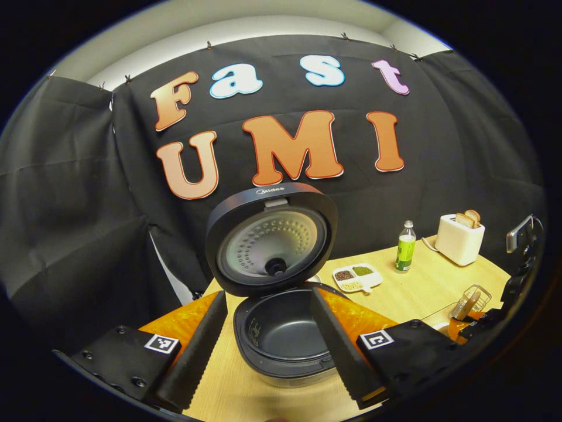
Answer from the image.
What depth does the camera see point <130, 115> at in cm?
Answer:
Approx. 64.4 cm.
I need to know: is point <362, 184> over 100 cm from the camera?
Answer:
No.
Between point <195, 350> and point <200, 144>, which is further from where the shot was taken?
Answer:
Point <200, 144>.
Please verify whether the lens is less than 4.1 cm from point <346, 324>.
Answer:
No.
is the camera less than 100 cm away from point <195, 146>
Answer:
Yes.
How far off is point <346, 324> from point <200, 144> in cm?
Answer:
Approx. 81.5 cm.
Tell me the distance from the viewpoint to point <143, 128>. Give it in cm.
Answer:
Approx. 68.6 cm.
